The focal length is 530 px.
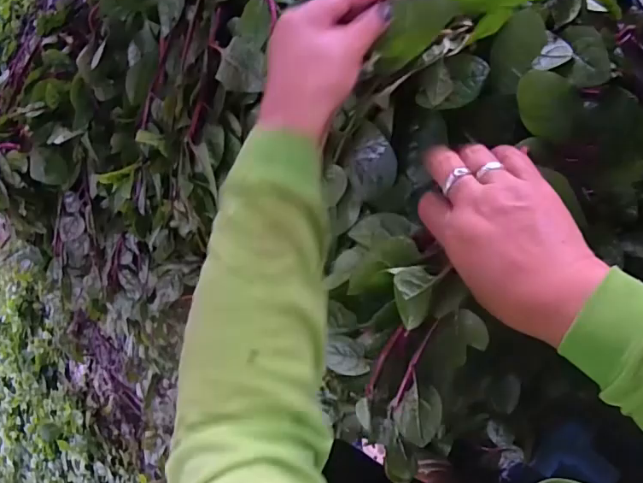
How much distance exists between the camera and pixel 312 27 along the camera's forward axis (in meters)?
0.346

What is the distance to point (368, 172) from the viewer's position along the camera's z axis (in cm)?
51.3

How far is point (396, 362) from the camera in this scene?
1.343 feet

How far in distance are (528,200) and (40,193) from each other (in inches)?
34.61

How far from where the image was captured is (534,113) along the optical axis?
43.2 cm

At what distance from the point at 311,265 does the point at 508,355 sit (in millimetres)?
361

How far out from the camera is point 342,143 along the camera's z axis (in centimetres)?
52.4

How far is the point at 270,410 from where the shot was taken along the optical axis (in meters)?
0.323

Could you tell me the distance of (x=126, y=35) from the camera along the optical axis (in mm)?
682

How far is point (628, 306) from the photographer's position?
0.255m

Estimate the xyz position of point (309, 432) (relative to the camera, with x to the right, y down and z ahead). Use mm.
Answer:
(-11, 129, 343)

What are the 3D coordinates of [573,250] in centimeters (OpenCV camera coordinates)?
(15.4, 0.2, 29.9)

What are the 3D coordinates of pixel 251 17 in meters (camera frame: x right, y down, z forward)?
(-0.081, -0.230, 0.503)

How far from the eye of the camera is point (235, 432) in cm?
30.7
